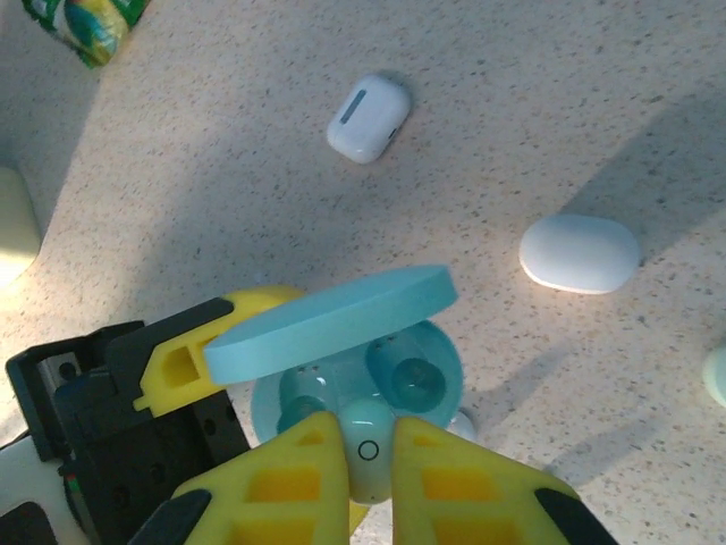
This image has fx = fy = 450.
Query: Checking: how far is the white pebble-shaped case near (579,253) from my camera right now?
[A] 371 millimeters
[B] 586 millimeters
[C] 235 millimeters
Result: [C] 235 millimeters
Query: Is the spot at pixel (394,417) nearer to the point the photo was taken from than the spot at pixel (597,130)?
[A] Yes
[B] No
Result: [A] Yes
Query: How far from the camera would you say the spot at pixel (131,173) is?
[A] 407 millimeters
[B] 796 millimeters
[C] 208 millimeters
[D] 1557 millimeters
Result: [A] 407 millimeters
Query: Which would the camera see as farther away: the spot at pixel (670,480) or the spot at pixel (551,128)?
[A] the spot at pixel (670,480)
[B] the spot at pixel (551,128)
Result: [B] the spot at pixel (551,128)
